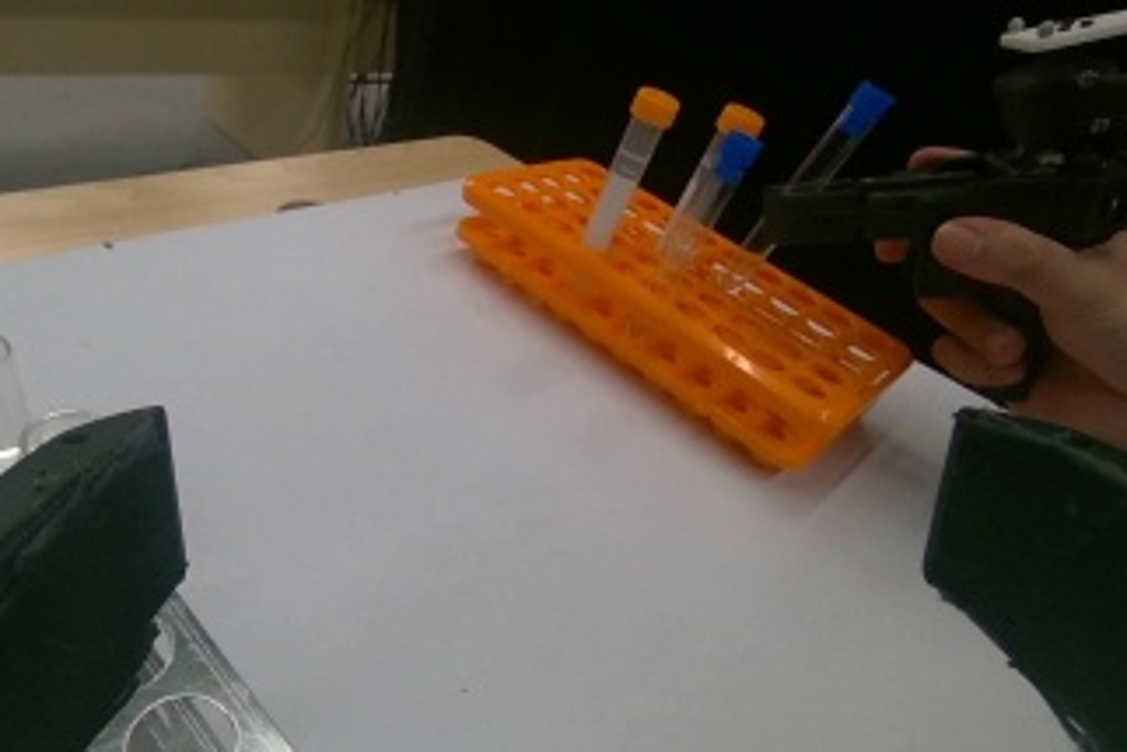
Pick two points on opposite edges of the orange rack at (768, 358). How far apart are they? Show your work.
Physical span ≈ 24.1 cm
Edges: (465, 182), (855, 416)
Span in the image = √((855 − 465)² + (416 − 182)²) = 455 px
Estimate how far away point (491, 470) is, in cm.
32.2
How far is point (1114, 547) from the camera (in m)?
0.07
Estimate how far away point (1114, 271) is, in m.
0.30
